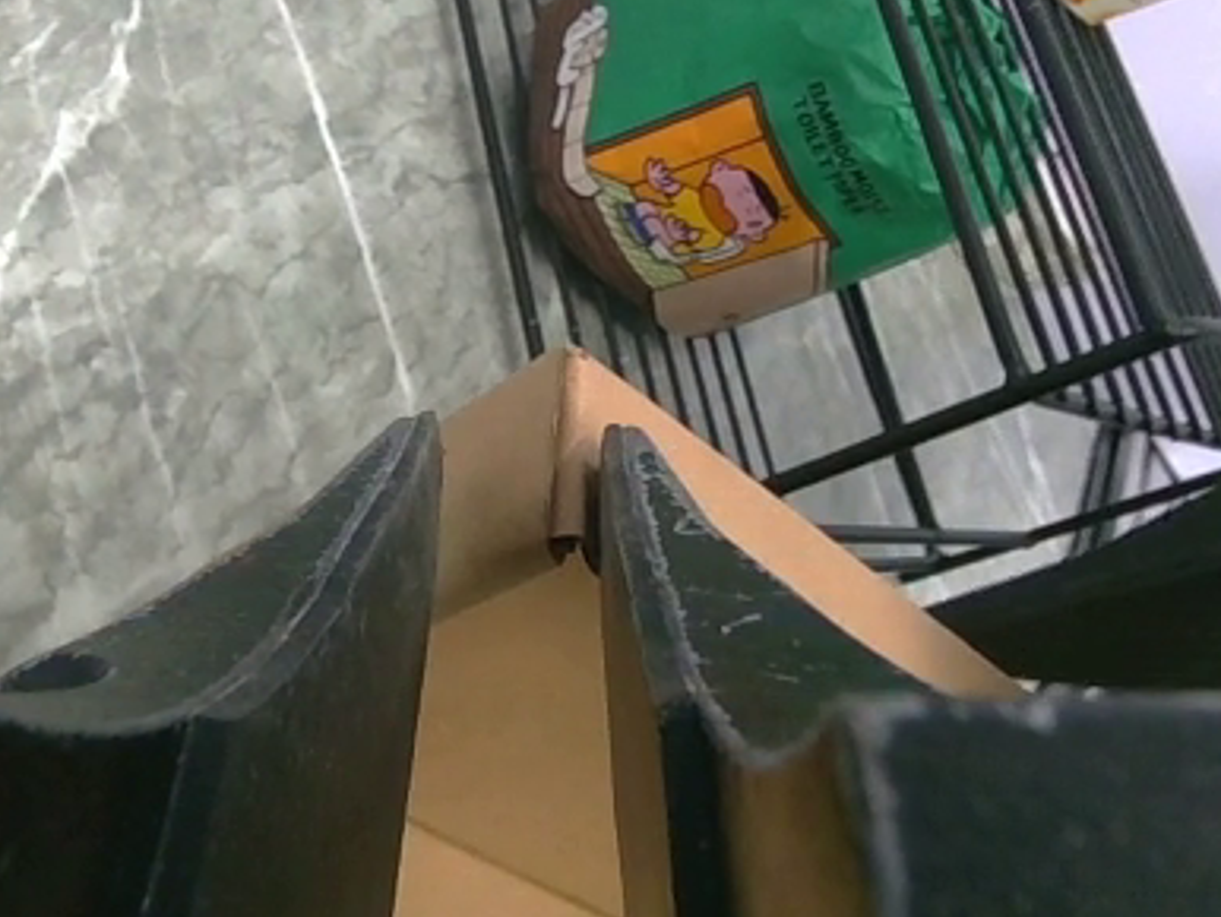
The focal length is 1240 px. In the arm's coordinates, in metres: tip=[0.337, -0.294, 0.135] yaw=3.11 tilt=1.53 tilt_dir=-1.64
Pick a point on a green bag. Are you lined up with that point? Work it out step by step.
Green bag: at (732, 156)
Going straight down, the gripper lands at: (47, 694)
Error right in the picture ≈ 0.109 m
Error up in the picture ≈ 0.151 m
Picture right, in the arm's axes = (cos(yaw), sin(yaw)) = (cos(3.11), sin(3.11)) = (-1.000, 0.032)
Picture up, in the arm's axes = (-sin(yaw), cos(yaw)) = (-0.032, -1.000)
Move = error right · picture right + error up · picture up = 0.109 · (-1.000, 0.032) + 0.151 · (-0.032, -1.000) = (-0.114, -0.148) m
Goal = tip + move = (0.337, -0.294) + (-0.114, -0.148) = (0.223, -0.442) m
Distance to move = √((-0.114)² + (-0.148)²) = 0.187 m
Lined up (within 0.02 m)? 0.187 ≥ 0.02, so no
